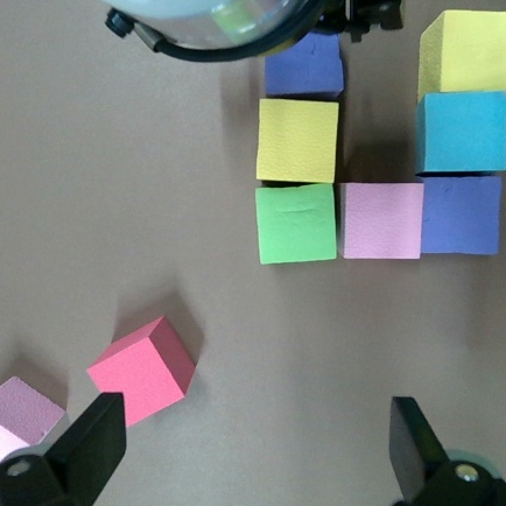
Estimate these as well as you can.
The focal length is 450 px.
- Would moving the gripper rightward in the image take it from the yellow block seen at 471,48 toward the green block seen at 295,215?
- No
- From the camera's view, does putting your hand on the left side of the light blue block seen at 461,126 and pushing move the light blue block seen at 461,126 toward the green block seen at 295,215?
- No
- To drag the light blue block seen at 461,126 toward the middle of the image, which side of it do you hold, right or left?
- Left
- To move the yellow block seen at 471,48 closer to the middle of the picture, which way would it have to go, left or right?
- Left
